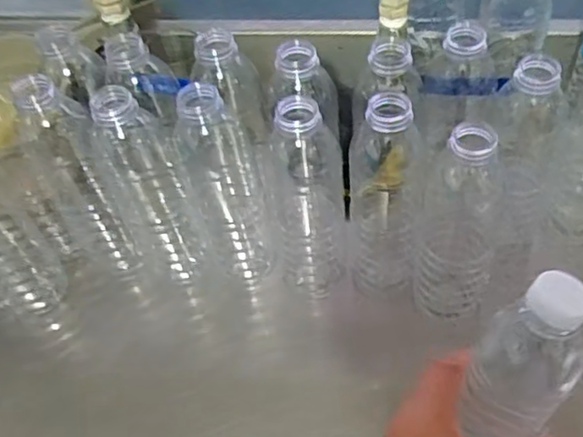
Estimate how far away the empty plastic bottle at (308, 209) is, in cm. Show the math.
Edges: (303, 95), (314, 298)
Actual span ≈ 17.2 cm
Apparent span = √((314 - 303)² + (298 - 95)²) = 203 px
Focal length ≈ 640 px
Distance = focal length × actual span / apparent span = 640 × 17.2 / 203 = 54.2 cm
